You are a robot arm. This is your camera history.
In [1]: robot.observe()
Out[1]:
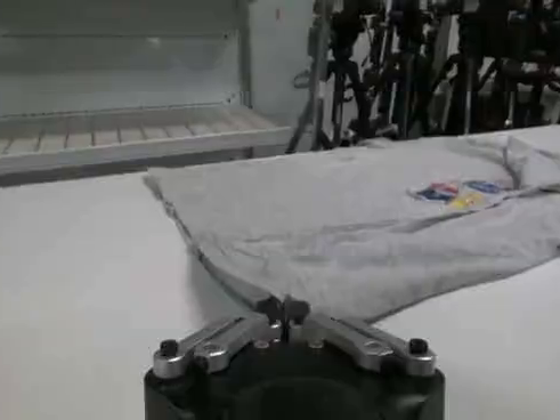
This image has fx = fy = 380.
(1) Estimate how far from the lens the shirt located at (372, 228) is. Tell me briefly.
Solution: Depth: 373 mm.
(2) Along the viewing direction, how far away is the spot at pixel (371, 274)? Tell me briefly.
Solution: Looks like 302 mm.
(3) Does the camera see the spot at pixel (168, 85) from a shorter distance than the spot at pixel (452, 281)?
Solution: no
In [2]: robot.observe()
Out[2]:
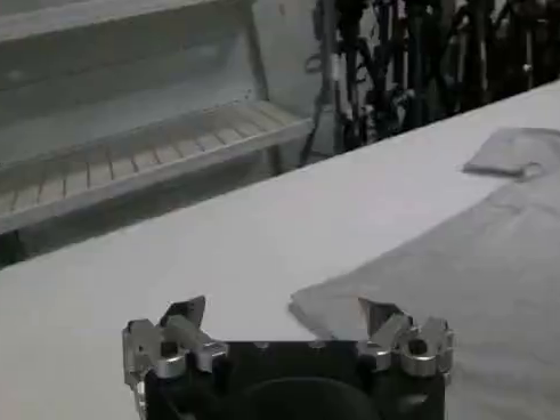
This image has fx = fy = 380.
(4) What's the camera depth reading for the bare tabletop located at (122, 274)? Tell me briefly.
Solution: Depth: 454 mm.
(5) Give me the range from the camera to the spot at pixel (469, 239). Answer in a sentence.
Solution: It's 422 mm away.
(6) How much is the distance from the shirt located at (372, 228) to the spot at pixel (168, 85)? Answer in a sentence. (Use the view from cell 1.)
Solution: It comes to 1000 mm.
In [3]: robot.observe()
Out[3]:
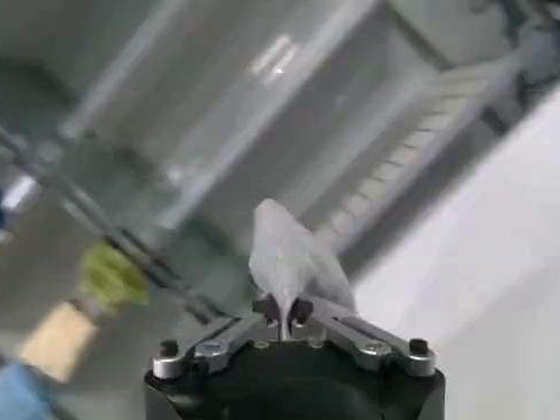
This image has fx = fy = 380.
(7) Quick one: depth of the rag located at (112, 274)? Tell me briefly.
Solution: Estimated at 957 mm.
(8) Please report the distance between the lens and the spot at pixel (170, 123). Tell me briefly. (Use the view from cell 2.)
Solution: 1220 mm or so.
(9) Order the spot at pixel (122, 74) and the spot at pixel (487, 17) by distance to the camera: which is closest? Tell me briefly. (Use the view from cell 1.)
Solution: The spot at pixel (122, 74), I think.
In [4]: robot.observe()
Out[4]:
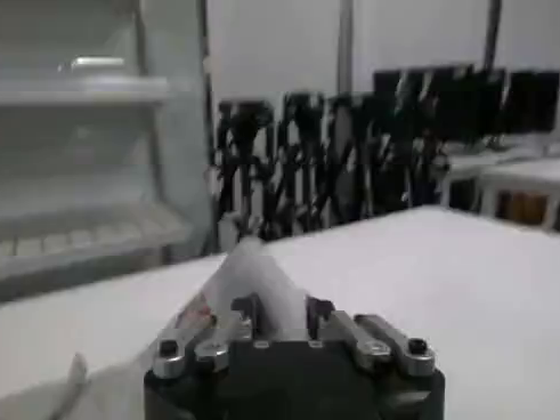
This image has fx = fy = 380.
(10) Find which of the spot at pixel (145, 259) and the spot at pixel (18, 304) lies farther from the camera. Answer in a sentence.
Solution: My answer is the spot at pixel (145, 259).
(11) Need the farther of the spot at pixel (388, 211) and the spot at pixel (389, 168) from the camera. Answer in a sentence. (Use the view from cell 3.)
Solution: The spot at pixel (388, 211) is further.
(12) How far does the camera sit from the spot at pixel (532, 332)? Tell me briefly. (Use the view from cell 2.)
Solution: Maybe 310 mm.
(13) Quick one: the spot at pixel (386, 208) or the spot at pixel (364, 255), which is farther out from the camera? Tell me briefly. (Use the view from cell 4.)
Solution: the spot at pixel (386, 208)
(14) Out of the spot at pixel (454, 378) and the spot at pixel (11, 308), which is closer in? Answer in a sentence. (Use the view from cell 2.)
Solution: The spot at pixel (454, 378) is nearer.
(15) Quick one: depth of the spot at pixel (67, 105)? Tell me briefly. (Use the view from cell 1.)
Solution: 1071 mm or so.
